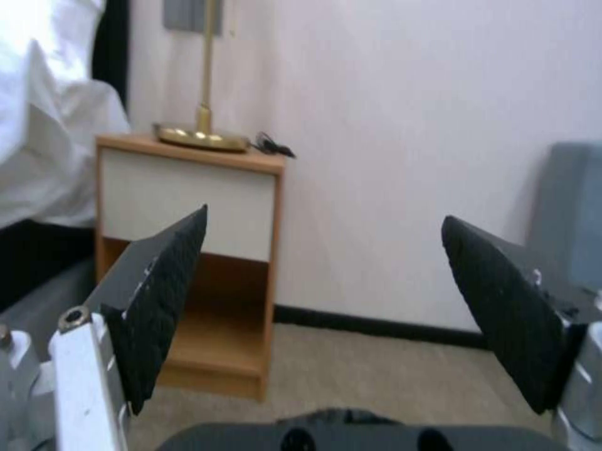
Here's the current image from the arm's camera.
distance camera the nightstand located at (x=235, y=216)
648 mm.

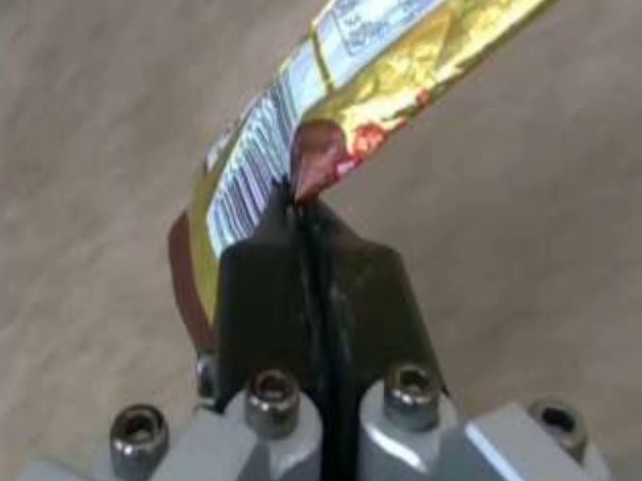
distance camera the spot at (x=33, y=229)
292 mm.

